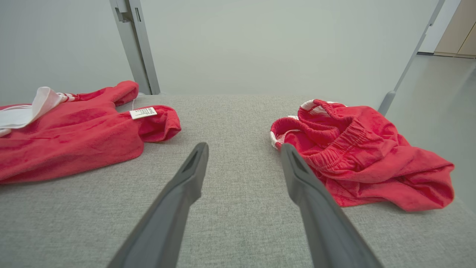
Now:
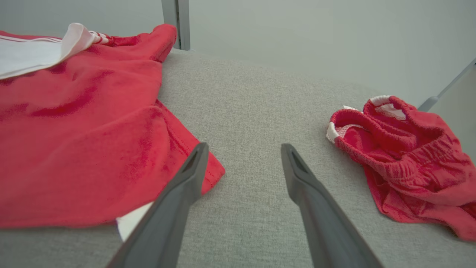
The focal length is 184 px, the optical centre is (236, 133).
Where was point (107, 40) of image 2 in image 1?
[73, 98]
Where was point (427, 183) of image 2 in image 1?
[352, 165]
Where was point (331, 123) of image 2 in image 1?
[271, 132]
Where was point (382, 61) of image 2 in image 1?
[334, 71]
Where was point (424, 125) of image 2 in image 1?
[340, 118]
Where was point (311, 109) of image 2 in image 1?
[259, 124]
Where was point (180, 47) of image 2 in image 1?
[150, 92]
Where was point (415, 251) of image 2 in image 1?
[360, 231]
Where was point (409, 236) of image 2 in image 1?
[354, 218]
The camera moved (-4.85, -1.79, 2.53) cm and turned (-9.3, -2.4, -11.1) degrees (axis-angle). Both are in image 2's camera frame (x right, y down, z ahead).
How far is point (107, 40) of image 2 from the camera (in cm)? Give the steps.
Match in image 1: (73, 98)
Lens distortion: too large to triangulate
Estimated depth ~ 26.5 cm
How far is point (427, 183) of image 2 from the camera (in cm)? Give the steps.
Match in image 1: (352, 165)
Lens distortion: too large to triangulate
Estimated depth ~ 14.5 cm
